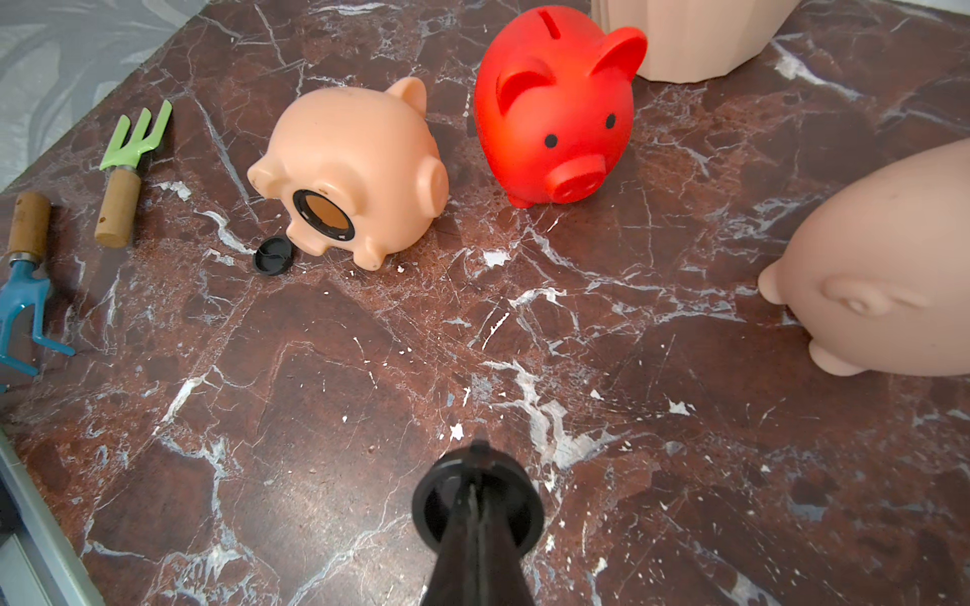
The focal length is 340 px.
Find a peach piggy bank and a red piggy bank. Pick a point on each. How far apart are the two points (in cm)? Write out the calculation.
Peach piggy bank: pixel (351, 167), depth ≈ 20.5 cm
Red piggy bank: pixel (553, 93), depth ≈ 19.2 cm
Offset across the image ≈ 12.3 cm
Depth offset = 20.5 − 19.2 = 1.3 cm
Straight-line distance = √(offset across the image² + depth offset²) = √(12.3² + 1.3²) = 12.4 cm
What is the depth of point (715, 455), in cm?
20.5
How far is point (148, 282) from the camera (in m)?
0.32
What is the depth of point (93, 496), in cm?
25.4
